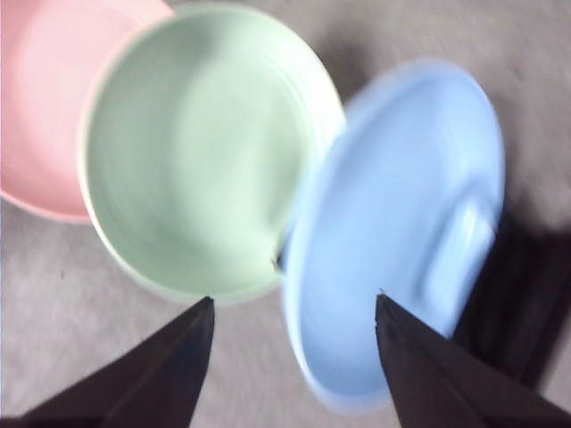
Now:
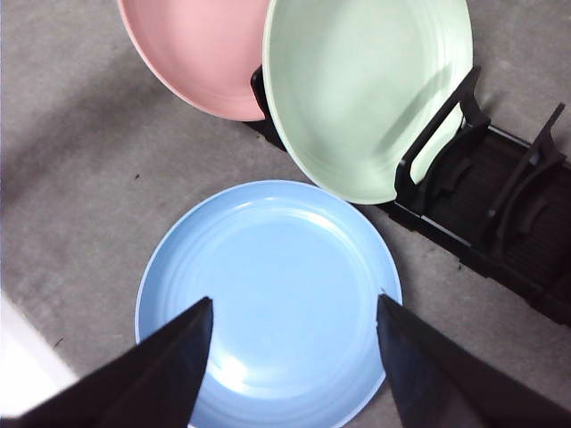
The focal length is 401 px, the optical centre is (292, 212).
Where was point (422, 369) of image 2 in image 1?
on the gripper
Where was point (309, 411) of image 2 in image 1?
out of view
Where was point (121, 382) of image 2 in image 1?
on the gripper
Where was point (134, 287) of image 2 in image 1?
hidden
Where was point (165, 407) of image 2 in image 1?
on the gripper
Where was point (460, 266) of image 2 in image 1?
hidden
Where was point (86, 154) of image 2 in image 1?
[10, 257]
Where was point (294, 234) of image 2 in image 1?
hidden
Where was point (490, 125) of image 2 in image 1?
hidden
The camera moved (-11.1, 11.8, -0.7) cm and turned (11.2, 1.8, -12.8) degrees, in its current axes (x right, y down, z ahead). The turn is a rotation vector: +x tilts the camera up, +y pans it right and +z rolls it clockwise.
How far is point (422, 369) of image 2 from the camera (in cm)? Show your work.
In image 1: it moves with the camera, so can't triangulate
Depth by eye ≈ 8.6 cm
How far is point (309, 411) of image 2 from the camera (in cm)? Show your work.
In image 1: out of view, so can't triangulate
Depth by eye ≈ 28.3 cm
